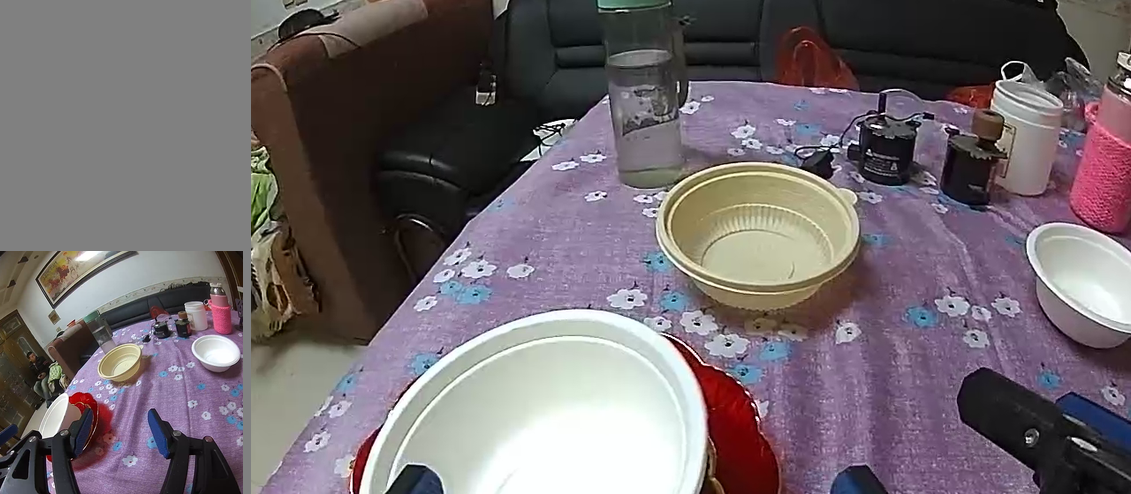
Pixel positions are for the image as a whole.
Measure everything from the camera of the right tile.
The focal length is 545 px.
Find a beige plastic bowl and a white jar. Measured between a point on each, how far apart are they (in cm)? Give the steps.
Beige plastic bowl: pixel (759, 235), depth ≈ 43.5 cm
White jar: pixel (1027, 138), depth ≈ 43.0 cm
Difference across the image ≈ 32.1 cm
Depth difference = 43.5 - 43.0 = 0.5 cm
Total distance = sqrt(difference across the image^2 + depth difference^2) = sqrt(32.1^2 + 0.5^2) = 32.1 cm
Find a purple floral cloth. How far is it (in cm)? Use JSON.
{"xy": [905, 363], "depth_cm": 32.4}
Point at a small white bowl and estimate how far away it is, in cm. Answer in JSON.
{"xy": [1095, 283], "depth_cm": 33.9}
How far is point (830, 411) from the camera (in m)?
0.292
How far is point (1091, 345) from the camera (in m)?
0.295
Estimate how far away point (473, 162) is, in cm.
131.9
